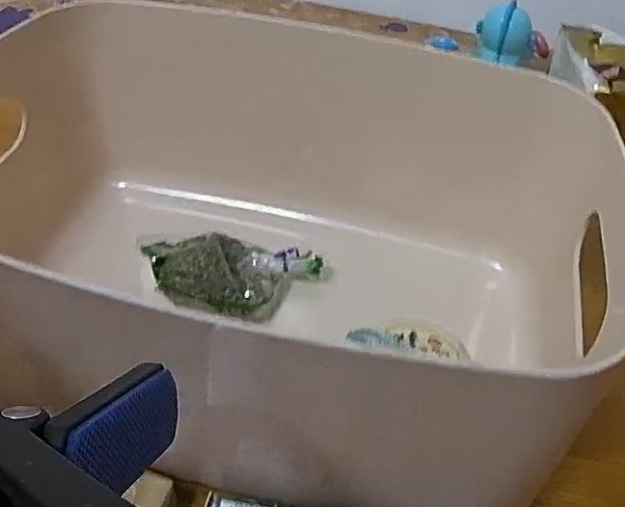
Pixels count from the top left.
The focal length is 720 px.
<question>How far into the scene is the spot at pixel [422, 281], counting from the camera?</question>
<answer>38.6 cm</answer>
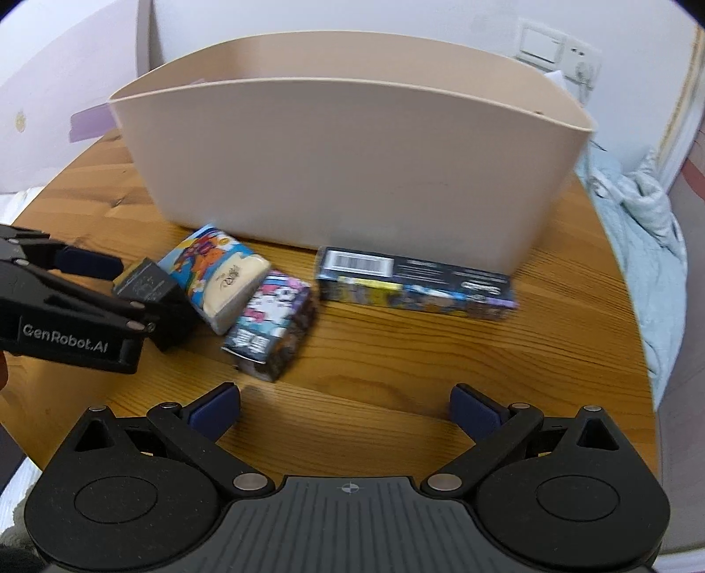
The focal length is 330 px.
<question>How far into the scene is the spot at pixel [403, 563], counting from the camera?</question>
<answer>3.8 cm</answer>
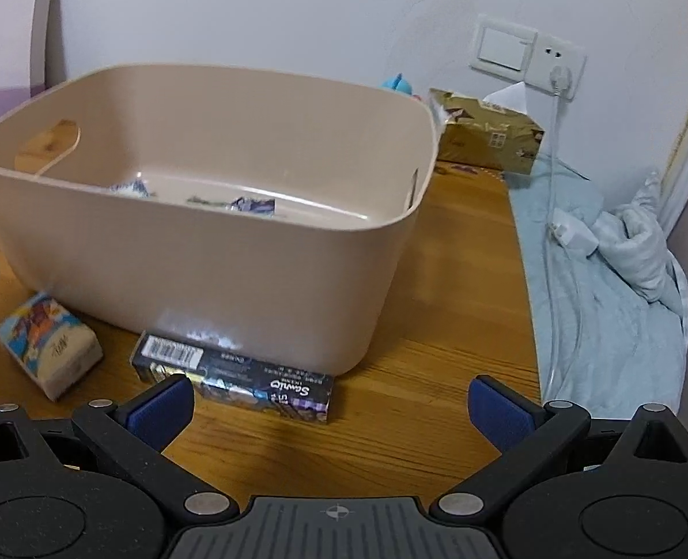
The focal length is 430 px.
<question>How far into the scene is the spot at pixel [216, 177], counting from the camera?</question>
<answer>38.2 cm</answer>
